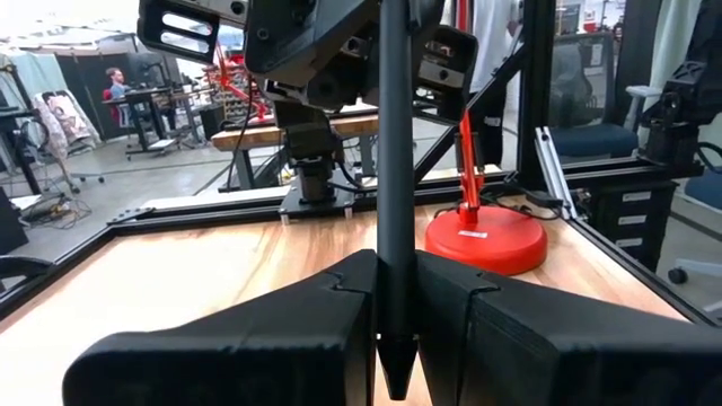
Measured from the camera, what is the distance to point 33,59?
3.76 metres

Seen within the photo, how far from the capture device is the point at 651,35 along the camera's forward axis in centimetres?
245.3

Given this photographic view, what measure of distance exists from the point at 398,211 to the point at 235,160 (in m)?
1.67

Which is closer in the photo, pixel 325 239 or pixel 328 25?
pixel 328 25

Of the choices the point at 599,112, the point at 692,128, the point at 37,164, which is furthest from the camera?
the point at 37,164

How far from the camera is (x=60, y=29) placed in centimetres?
410.8

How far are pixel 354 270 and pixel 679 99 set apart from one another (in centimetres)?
72.5

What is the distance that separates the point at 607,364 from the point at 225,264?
534mm

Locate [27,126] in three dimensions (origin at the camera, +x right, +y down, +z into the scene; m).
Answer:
(-3.242, -0.765, 3.497)

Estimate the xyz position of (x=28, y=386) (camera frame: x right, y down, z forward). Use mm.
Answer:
(-314, 170, 341)

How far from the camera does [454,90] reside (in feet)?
0.67

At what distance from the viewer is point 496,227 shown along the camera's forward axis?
47.3cm

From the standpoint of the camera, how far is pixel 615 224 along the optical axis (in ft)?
2.09

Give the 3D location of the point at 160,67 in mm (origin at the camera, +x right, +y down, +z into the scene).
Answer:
(-2637, -1810, 4721)

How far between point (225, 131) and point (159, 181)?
283.6cm

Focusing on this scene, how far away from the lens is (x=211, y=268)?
1.675 ft

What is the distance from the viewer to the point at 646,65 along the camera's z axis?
251.1 cm

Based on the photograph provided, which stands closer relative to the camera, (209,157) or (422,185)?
(422,185)

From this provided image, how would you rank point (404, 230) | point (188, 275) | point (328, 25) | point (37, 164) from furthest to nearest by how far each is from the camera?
point (37, 164)
point (188, 275)
point (328, 25)
point (404, 230)

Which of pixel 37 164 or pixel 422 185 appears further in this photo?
pixel 37 164

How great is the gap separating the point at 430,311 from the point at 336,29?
5.04 inches

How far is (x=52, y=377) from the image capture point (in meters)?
0.35

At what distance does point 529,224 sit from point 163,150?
217.43 inches
